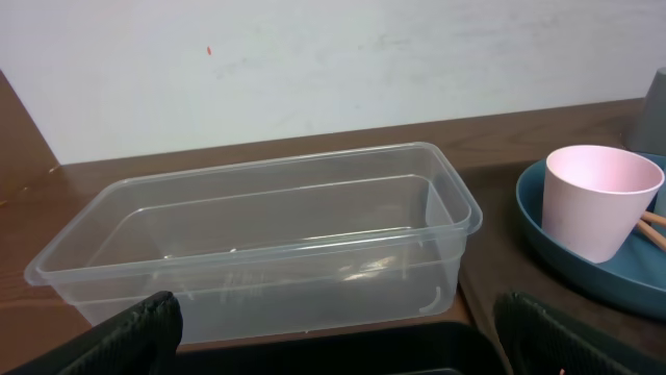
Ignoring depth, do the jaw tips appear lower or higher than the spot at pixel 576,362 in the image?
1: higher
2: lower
1
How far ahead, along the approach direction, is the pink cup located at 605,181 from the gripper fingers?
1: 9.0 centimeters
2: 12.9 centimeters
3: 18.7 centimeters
3
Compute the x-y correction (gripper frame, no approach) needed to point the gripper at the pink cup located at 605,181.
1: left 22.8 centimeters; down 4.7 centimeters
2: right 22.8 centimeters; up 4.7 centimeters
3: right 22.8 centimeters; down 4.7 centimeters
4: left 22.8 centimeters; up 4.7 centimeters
3
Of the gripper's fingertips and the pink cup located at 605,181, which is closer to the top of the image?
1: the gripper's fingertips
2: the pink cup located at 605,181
2
